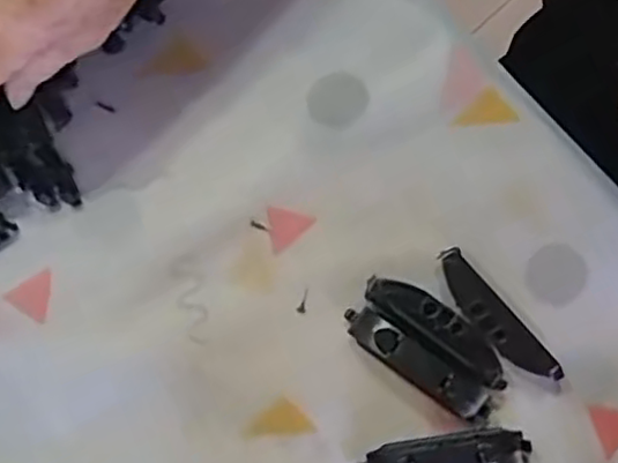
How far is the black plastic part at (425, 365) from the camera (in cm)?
36.7
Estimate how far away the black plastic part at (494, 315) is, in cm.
37.2
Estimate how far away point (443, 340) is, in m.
0.36
